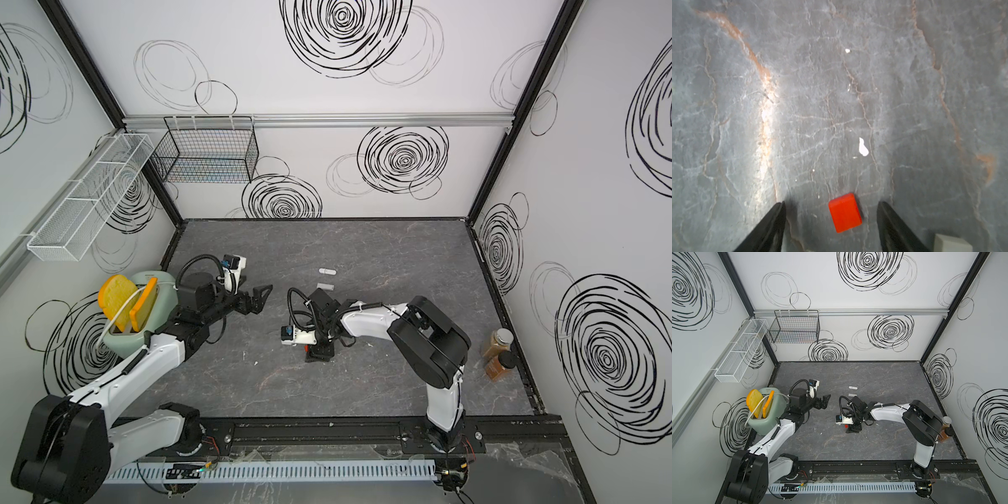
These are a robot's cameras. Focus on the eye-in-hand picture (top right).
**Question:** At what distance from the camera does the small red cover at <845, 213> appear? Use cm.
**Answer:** Roughly 9.1 cm from the viewpoint.

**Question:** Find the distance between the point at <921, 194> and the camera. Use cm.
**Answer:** The depth is 10.1 cm.

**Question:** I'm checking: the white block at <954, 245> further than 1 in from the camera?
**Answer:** Yep

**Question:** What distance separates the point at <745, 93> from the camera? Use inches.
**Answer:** The depth is 3.9 in.

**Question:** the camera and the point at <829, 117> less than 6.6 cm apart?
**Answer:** Nope

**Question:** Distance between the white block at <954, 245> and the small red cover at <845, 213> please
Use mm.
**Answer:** That's roughly 67 mm.

